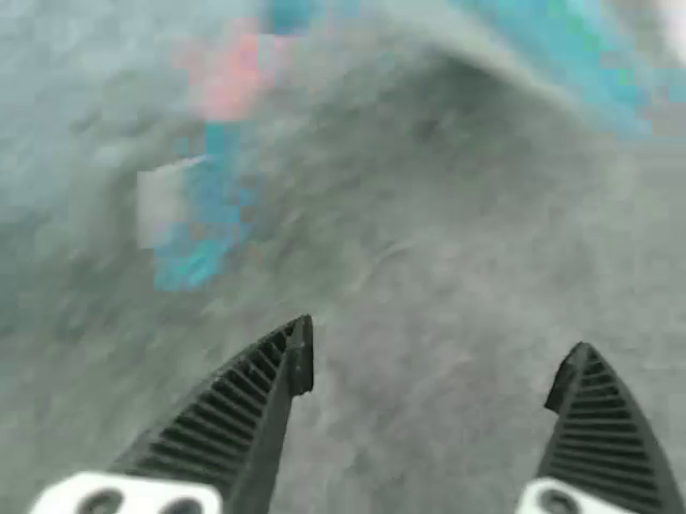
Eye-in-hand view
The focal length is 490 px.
- Estimate the distance that separates the spot at pixel (660, 496) and the spot at pixel (351, 275).
A: 13.2 cm B: 8.7 cm C: 20.0 cm
- C
- camera-to-spot at pixel (95, 81) minus camera-to-spot at pixel (660, 496)?
A: 2.7 cm B: 17.5 cm C: 9.3 cm D: 5.0 cm
- B
- Camera-to-spot at pixel (164, 181) range?
A: 25.0 cm B: 40.8 cm
- A
- Give me the direct distance from the spot at pixel (299, 439) to the spot at pixel (319, 222).
A: 5.5 cm B: 1.3 cm C: 2.7 cm D: 11.4 cm
- D
- What's the range from the camera to the spot at pixel (272, 132)?
A: 27.4 cm B: 14.7 cm
- A
- Tell me the distance between the camera and the spot at pixel (299, 439).
A: 9.6 cm B: 24.1 cm C: 15.2 cm
- B
- Give me the direct distance from the spot at pixel (272, 132) to the spot at pixel (95, 81).
A: 13.9 cm B: 20.9 cm C: 9.3 cm
- C
